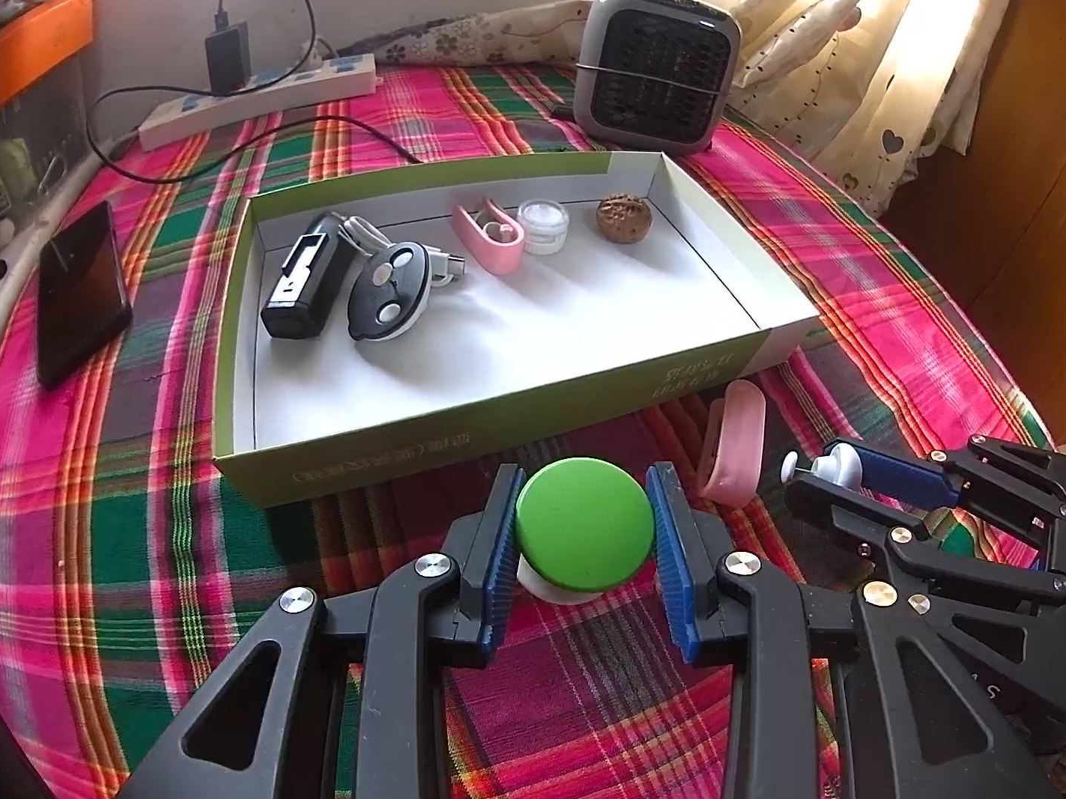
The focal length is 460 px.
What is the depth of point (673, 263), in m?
0.249
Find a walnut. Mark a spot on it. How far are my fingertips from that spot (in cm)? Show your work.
Where the fingertips would meet: at (583, 479), depth: about 13.1 cm
Walnut: at (623, 216), depth: about 23.7 cm
Forward = object depth - fingertip depth = 23.7 - 13.1 = 10.6 cm
Right of the fingertips: about 2.1 cm
Down from the fingertips: about -11.0 cm
Total distance = sqrt(forward^2 + right^2 + down^2) = sqrt(10.6^2 + 2.1^2 + (-11.0)^2) = 15.4 cm
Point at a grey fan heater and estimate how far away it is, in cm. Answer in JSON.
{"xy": [657, 51], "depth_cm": 28.0}
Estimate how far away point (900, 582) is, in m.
0.098
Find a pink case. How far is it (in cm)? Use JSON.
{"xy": [732, 453], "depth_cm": 15.4}
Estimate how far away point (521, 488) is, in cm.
11.0
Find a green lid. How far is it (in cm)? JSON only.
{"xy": [586, 528], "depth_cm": 9.9}
